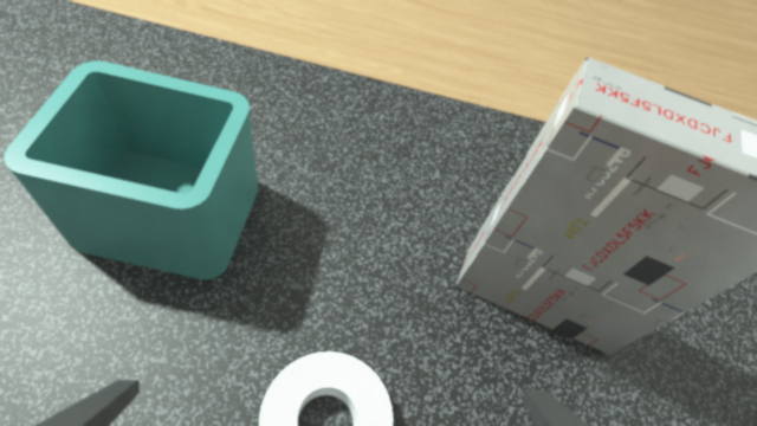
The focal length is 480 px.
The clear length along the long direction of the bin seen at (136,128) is 0.09 m.
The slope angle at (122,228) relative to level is 90°.
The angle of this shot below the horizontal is 55°.
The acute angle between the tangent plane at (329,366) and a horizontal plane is 0°.
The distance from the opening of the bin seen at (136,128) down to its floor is 0.07 m.
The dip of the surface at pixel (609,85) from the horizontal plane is 0°.
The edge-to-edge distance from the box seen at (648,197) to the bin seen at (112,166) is 0.15 m.
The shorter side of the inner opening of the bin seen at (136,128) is 0.07 m.
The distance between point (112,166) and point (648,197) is 0.32 m.
